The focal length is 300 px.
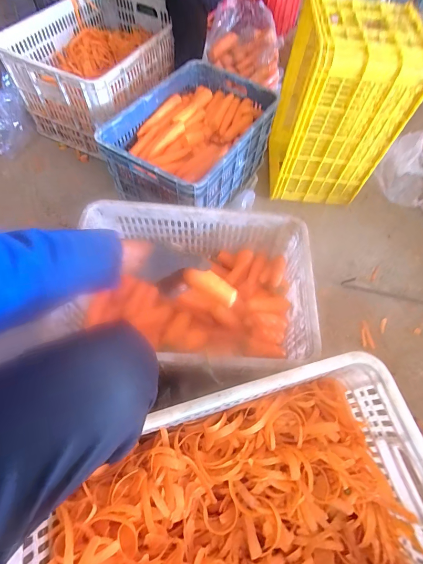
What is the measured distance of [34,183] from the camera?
1195 mm

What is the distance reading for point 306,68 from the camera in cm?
100.1

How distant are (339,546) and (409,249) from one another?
0.916 metres

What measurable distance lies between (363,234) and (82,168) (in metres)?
1.116

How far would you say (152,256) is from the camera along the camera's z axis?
508 millimetres

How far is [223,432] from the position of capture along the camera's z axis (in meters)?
0.588

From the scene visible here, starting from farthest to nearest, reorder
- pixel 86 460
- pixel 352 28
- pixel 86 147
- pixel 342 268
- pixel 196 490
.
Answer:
pixel 86 147 → pixel 342 268 → pixel 352 28 → pixel 196 490 → pixel 86 460

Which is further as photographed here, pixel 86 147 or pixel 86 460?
pixel 86 147

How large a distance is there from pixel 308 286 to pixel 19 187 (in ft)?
3.878

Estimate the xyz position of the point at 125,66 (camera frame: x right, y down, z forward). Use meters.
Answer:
(-0.280, -0.706, 0.934)

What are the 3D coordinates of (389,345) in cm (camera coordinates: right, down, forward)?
(53.9, 18.9, 89.0)

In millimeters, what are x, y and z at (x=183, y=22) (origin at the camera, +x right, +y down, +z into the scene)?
(-113, -1049, 1126)

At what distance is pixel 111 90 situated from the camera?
939 mm

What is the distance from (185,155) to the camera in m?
0.923

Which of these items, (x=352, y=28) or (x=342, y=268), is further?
(x=342, y=268)

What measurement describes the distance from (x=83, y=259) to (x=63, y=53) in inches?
48.20

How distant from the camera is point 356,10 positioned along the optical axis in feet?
2.417

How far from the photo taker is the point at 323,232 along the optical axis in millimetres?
1042

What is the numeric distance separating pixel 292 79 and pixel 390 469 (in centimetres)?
120.2

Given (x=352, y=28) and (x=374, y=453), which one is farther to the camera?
(x=352, y=28)

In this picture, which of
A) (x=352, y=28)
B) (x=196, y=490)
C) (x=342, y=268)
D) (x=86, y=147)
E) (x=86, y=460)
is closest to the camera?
(x=86, y=460)

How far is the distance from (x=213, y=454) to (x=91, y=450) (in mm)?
333

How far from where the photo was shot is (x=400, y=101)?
2.377ft
